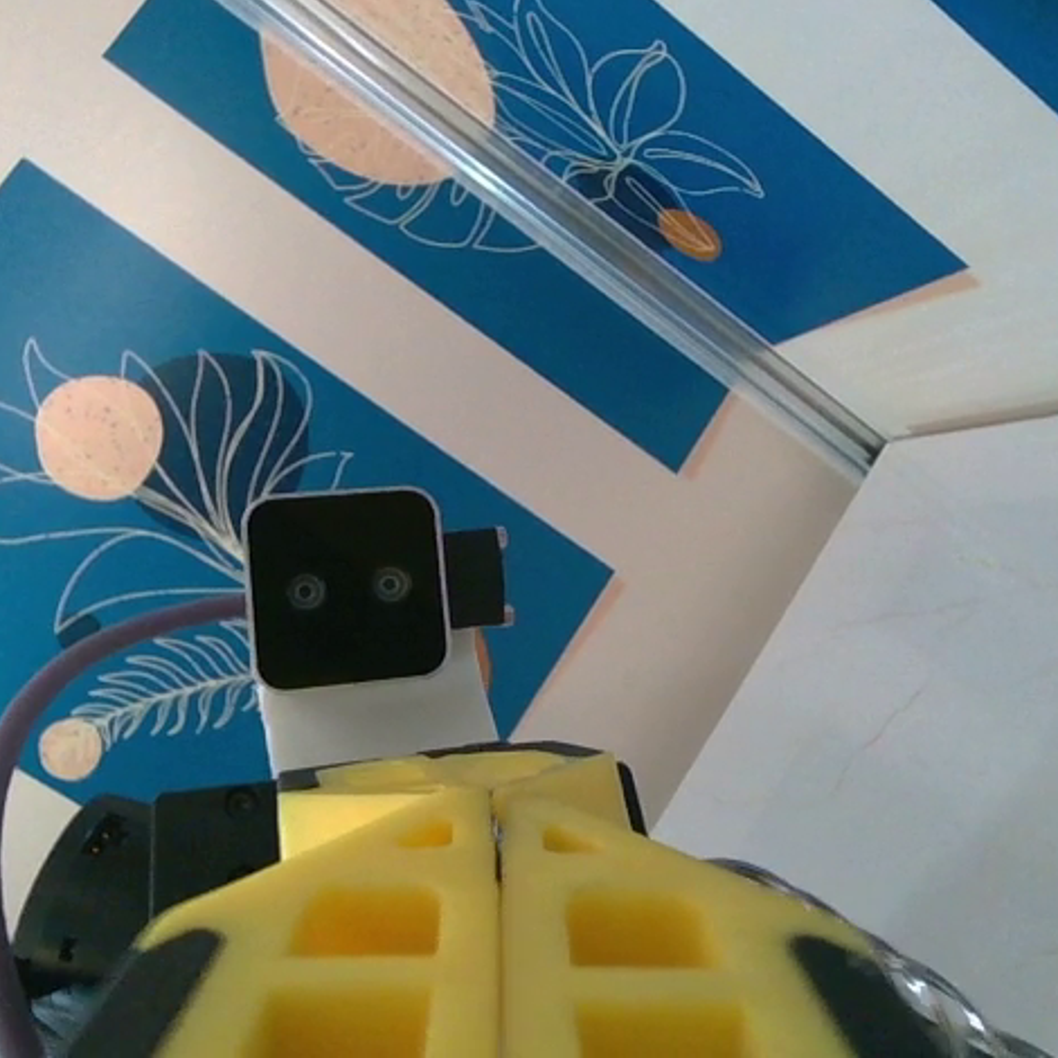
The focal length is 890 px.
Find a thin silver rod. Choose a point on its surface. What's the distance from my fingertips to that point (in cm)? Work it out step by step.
Where the fingertips would meet: at (505, 834), depth ≈ 9.4 cm
Thin silver rod: at (489, 167), depth ≈ 77.7 cm
Ahead = object depth - fingertip depth = 77.7 - 9.4 = 68.3 cm
Right of the fingertips ≈ -0.4 cm
Down from the fingertips ≈ -34.2 cm
Straight-line distance = √(ahead² + right² + down²) = √(68.3² + (-0.4)² + (-34.2)²) = 76.4 cm
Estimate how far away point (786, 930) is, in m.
0.064
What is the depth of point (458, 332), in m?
0.790
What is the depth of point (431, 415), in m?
0.784
